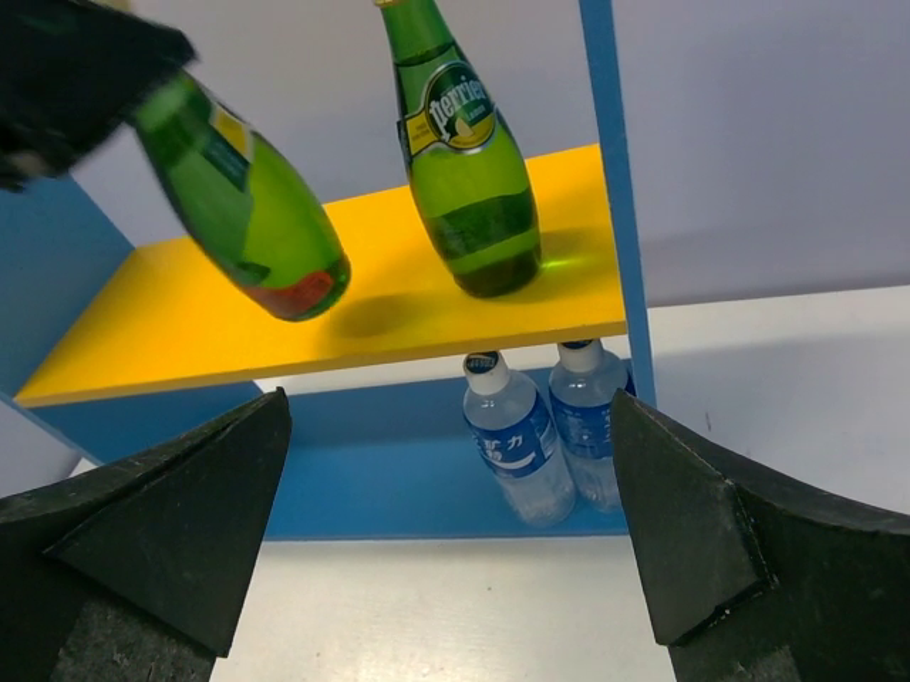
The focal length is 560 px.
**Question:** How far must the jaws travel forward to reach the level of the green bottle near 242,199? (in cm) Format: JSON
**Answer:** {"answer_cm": 15.3}

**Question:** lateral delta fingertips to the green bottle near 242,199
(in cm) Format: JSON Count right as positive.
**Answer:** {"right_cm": -11.0}

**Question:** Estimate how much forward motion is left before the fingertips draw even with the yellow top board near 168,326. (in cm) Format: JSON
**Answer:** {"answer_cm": 21.6}

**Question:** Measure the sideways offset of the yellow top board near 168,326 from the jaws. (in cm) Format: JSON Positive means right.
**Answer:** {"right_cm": -24.1}

